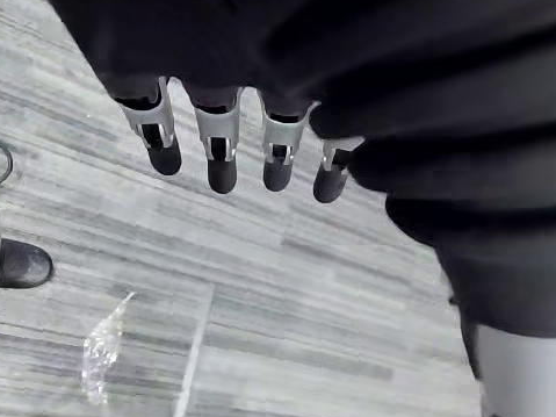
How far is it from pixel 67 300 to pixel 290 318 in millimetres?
388

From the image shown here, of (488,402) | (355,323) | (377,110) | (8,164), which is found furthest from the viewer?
(355,323)

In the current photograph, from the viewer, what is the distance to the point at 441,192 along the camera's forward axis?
6.5 cm

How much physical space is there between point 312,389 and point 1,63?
772 mm

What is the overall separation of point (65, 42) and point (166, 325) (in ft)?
1.586

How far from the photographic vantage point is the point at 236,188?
0.678 metres

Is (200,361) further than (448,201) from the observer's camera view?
Yes

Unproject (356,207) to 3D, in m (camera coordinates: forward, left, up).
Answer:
(0.791, -0.178, 0.001)

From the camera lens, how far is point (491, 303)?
77 millimetres

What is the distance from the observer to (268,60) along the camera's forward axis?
0.240ft

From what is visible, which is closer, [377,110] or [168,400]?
[377,110]

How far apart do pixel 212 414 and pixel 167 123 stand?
2.042 ft

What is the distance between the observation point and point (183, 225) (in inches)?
24.79

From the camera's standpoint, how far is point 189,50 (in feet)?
0.267

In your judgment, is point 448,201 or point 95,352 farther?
point 95,352

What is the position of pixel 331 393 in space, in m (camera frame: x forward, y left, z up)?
(0.713, -0.112, -0.392)

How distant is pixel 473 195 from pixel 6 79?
688 millimetres

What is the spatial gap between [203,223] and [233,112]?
1.701 feet

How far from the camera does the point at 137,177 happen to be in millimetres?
611

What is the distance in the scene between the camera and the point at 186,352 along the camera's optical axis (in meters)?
0.607

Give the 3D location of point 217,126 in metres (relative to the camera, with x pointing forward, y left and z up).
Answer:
(0.151, 0.025, 0.034)

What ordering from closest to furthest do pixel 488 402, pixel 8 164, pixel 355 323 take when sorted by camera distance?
1. pixel 488 402
2. pixel 8 164
3. pixel 355 323

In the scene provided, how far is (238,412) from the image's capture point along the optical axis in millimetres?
633
